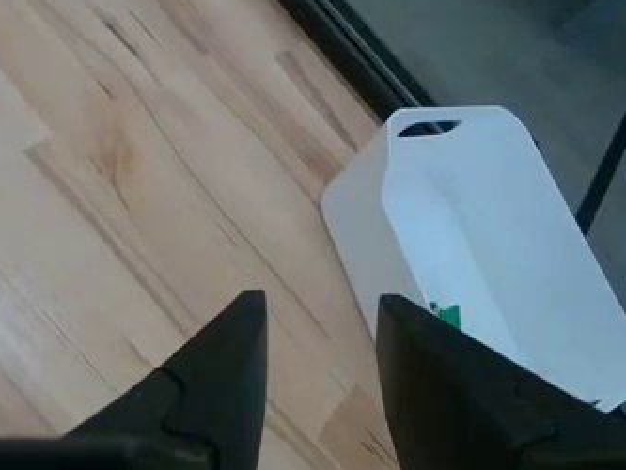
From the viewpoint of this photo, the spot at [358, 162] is 37 cm away.
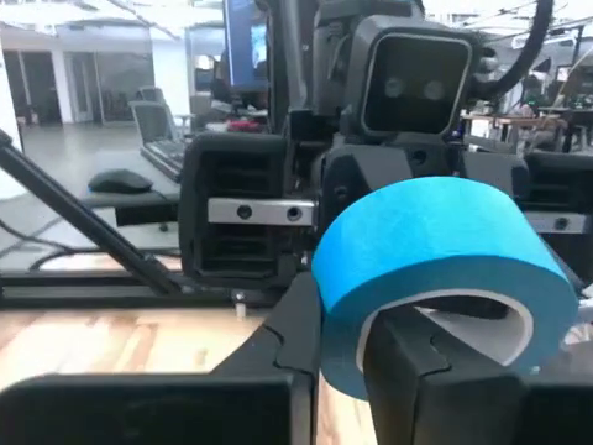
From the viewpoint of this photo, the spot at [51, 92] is 394 cm away.
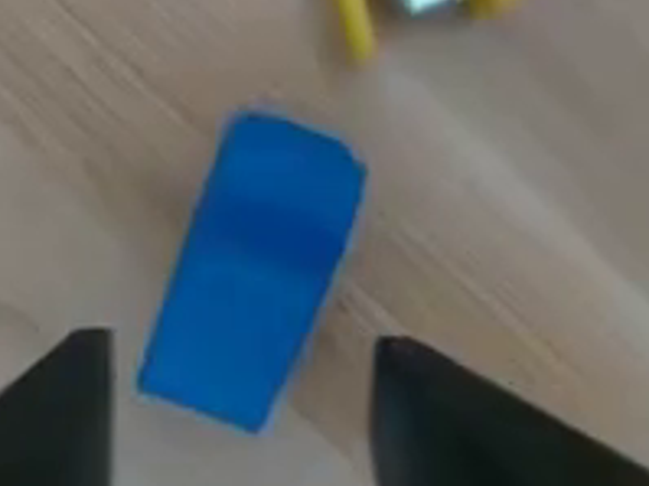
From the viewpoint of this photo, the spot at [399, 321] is 15 cm away.
